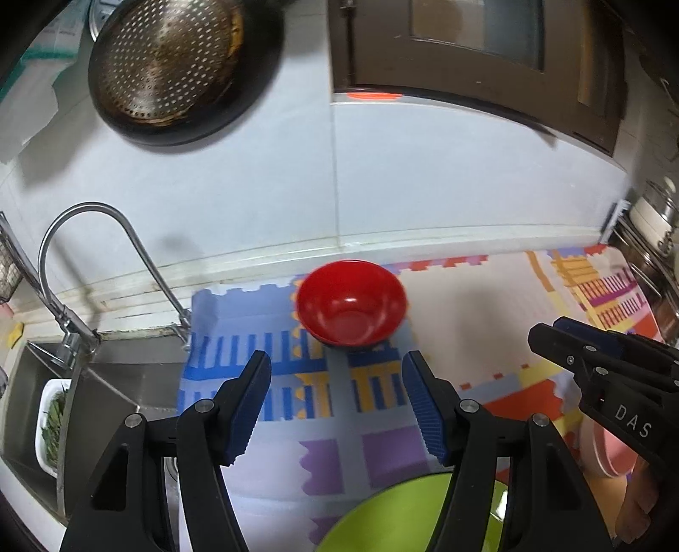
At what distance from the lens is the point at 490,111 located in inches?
9.43

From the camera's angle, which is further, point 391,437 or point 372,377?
point 372,377

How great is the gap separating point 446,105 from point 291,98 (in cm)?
18.2

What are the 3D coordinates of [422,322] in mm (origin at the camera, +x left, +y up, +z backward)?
(-109, -43, -318)

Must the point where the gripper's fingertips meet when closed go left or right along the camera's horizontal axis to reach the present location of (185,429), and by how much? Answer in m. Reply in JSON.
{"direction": "left", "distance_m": 0.044}

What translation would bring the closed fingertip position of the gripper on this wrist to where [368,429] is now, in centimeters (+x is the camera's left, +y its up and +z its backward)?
(-3.2, -10.6, -10.3)

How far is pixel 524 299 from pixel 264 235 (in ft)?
1.31

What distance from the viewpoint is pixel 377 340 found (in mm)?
237

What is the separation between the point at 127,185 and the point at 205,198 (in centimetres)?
11.5

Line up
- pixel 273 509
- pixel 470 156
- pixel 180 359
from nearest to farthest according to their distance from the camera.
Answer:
pixel 273 509 < pixel 470 156 < pixel 180 359

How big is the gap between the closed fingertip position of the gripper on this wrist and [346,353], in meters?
0.17

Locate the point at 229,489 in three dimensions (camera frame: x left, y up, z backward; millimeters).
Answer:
(107, -200, -187)

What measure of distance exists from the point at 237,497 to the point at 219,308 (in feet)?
0.80

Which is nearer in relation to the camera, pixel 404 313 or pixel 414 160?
pixel 404 313

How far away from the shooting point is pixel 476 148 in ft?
0.88

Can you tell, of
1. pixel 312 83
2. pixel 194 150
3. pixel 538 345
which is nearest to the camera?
pixel 538 345

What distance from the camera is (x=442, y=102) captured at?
9.42 inches

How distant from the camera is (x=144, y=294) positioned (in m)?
0.35

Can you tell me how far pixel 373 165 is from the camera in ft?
0.92

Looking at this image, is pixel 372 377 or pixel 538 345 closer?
pixel 538 345

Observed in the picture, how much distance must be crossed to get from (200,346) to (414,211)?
0.34m

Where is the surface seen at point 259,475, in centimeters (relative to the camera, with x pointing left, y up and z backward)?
(7.5, -18.3, -20.0)

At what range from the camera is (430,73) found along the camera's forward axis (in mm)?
221

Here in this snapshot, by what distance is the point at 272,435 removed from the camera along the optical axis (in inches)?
9.11

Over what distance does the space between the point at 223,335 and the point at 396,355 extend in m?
0.22

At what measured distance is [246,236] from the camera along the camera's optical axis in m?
0.33

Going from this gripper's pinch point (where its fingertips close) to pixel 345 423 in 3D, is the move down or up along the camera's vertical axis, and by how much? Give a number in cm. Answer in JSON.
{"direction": "down", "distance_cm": 10.1}
